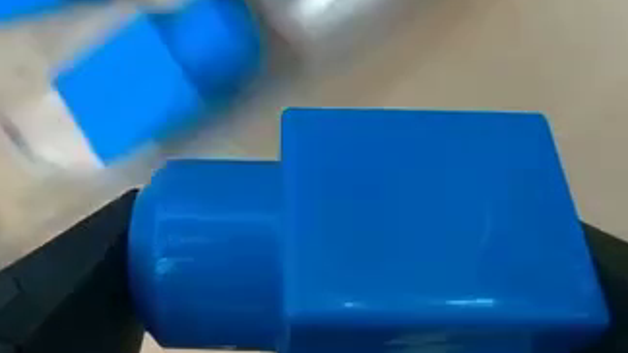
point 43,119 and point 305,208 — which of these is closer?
point 305,208

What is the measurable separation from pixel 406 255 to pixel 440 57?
127 millimetres

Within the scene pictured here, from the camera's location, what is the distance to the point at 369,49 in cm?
19.3

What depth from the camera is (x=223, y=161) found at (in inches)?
3.40

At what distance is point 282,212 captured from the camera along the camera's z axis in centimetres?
7.9

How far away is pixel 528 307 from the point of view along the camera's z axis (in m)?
0.07

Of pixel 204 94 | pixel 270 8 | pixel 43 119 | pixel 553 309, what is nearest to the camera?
pixel 553 309

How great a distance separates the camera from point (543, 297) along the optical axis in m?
0.07

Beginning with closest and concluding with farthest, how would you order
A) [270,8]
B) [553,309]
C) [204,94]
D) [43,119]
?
[553,309], [204,94], [270,8], [43,119]

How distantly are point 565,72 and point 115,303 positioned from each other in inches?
5.87

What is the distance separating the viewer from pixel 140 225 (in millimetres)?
81

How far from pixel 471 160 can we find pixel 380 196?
0.044 feet

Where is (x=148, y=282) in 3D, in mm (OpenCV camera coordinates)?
(-21, 13, 78)

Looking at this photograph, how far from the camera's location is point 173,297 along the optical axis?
0.08 metres

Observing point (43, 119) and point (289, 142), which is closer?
point (289, 142)

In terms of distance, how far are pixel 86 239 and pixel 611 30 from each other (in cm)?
15.7

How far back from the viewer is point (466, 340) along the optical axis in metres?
0.07

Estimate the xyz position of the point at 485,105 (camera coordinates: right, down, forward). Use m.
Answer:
(0.051, -0.022, 0.192)

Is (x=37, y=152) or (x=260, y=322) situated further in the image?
(x=37, y=152)

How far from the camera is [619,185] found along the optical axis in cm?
19.1

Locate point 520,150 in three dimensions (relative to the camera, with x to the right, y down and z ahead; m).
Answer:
(0.026, -0.004, 0.083)

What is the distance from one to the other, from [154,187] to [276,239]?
1.9cm

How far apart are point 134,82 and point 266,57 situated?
4.6 cm
